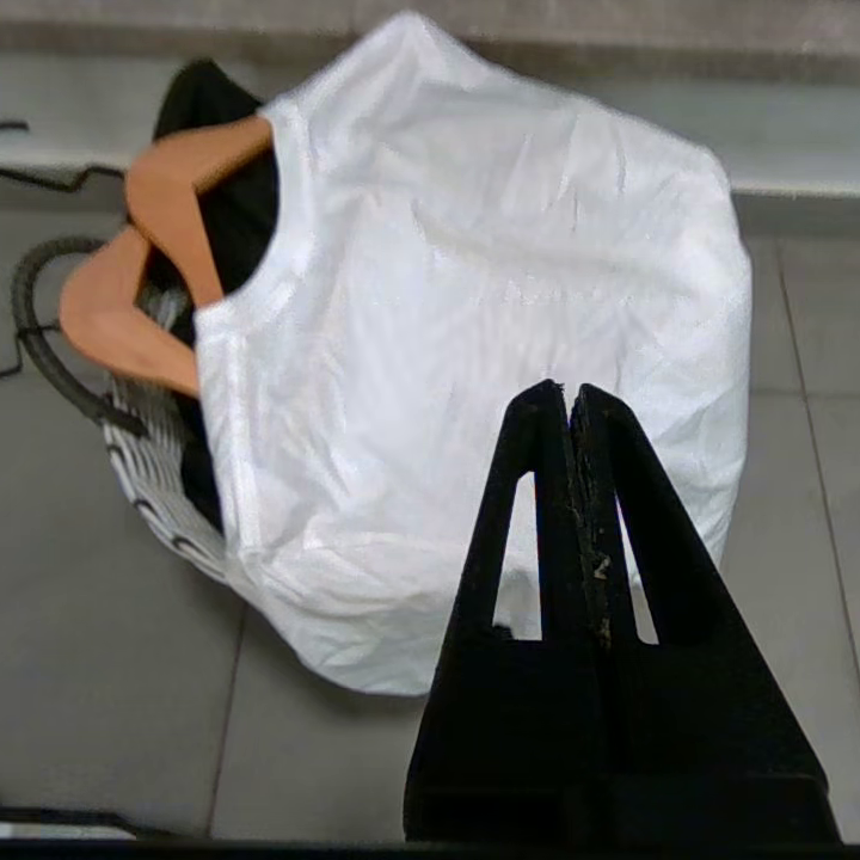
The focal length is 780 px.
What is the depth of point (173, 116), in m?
0.550
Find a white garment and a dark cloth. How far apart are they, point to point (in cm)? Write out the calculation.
White garment: at (507, 249), depth ≈ 48.7 cm
Dark cloth: at (209, 99), depth ≈ 57.1 cm
Gap across the image ≈ 25.6 cm
Depth gap = 57.1 − 48.7 = 8.4 cm
Total distance = √(gap across the image² + depth gap²) = √(25.6² + 8.4²) = 26.9 cm
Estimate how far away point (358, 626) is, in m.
0.424
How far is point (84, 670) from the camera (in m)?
0.714
